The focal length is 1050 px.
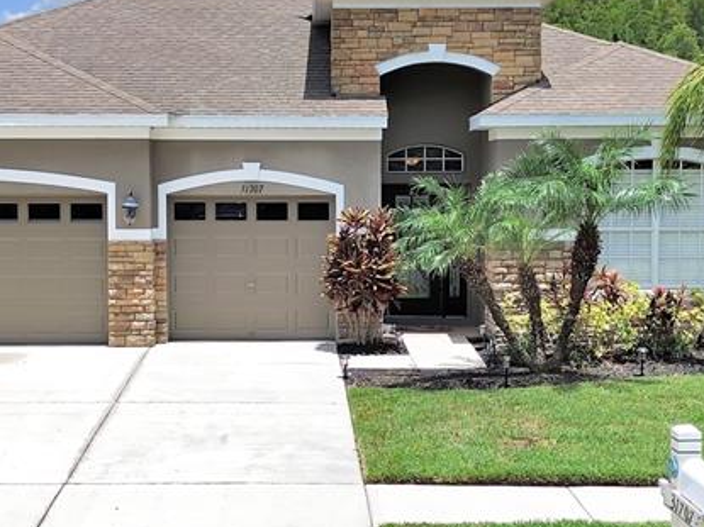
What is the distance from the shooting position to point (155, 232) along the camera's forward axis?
14.3 m

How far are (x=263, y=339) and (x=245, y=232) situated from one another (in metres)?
1.55

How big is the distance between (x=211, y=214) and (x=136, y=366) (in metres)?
2.79

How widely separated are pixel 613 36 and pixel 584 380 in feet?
92.0

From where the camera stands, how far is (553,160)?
40.0 ft

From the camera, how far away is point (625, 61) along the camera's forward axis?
16013 millimetres

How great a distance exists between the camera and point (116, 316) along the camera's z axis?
14282mm

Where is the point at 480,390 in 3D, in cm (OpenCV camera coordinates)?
(138, 137, 1147)

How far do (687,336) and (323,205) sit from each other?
5129 mm

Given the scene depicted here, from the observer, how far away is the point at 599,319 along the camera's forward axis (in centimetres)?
1325

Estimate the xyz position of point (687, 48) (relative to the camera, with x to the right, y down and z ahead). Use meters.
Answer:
(11.61, -7.49, 37.15)

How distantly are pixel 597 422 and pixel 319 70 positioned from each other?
801 centimetres

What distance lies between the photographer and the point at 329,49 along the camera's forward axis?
53.1ft

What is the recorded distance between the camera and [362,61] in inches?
603

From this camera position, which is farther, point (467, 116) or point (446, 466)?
point (467, 116)

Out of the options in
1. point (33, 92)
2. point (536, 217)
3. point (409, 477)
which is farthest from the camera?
point (33, 92)

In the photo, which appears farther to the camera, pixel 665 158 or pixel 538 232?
pixel 665 158

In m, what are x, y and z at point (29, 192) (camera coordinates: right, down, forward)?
(-4.44, -0.98, 14.19)

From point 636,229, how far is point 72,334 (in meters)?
8.08

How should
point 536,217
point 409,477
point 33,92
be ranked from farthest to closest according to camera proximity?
point 33,92
point 536,217
point 409,477

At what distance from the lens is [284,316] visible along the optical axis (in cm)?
1497

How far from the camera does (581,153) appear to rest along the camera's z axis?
14.4 meters

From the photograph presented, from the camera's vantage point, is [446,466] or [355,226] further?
[355,226]
